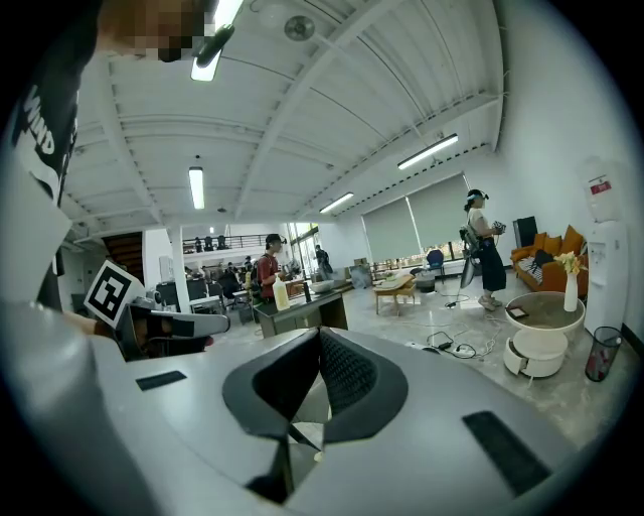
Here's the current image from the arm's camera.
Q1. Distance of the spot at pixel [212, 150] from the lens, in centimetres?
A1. 161.3 centimetres

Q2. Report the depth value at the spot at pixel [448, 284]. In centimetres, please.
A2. 278.1 centimetres

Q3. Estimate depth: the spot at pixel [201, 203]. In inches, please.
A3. 87.5 inches

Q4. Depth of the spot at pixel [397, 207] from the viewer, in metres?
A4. 3.862 metres

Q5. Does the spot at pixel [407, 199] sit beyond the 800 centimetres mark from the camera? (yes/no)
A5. no

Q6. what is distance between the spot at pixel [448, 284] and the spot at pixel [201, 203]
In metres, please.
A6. 5.208 metres

